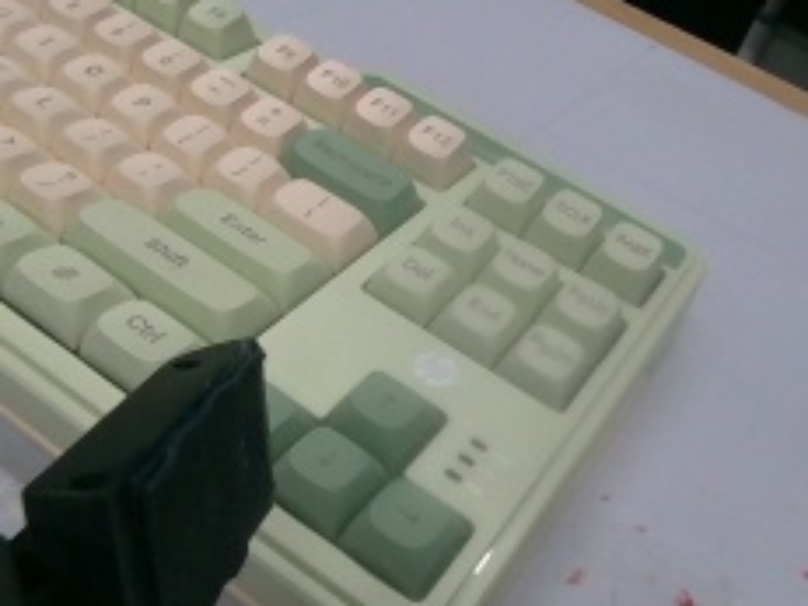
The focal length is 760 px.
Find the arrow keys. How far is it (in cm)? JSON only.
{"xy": [369, 467], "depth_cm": 14.8}
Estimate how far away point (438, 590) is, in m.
0.141
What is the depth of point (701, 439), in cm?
22.0
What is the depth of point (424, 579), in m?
0.141
